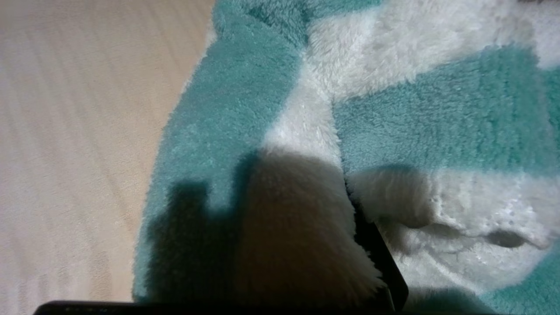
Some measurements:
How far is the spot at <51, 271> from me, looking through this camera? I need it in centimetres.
10.7
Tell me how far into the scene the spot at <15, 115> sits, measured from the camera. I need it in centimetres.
12.3
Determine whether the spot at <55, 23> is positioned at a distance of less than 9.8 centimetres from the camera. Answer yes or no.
no
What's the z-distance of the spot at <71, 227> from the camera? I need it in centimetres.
11.2
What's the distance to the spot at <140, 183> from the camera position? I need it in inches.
4.7
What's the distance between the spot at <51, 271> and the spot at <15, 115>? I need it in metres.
0.070
